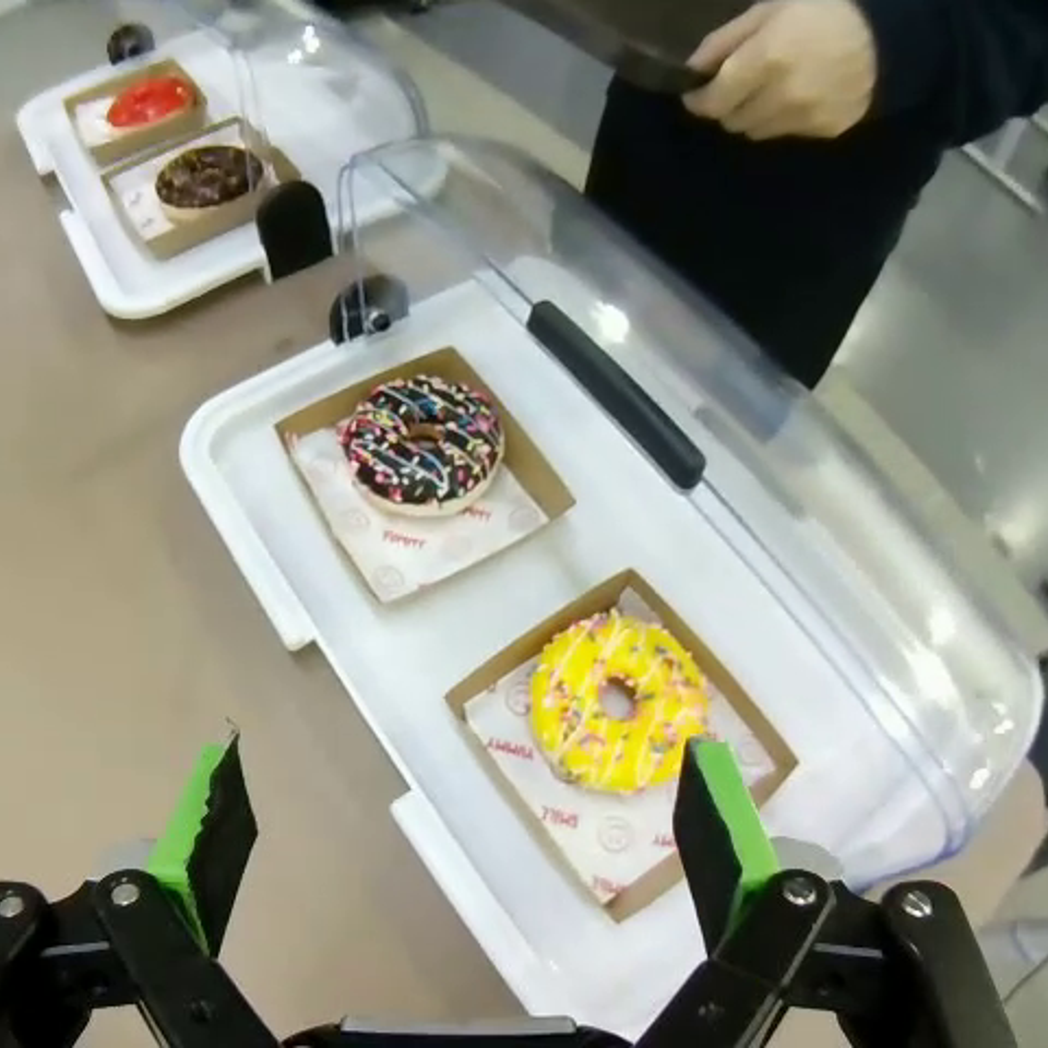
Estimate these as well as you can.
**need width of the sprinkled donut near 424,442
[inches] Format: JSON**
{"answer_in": 3.8}

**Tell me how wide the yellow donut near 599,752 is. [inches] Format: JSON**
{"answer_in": 3.6}

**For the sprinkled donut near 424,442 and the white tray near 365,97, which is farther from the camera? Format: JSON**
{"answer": "white tray"}

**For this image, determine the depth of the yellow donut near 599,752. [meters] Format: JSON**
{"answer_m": 0.376}

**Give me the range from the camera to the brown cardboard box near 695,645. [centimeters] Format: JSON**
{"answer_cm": 40.8}

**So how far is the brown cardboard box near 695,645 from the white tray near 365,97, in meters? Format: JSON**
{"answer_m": 0.483}

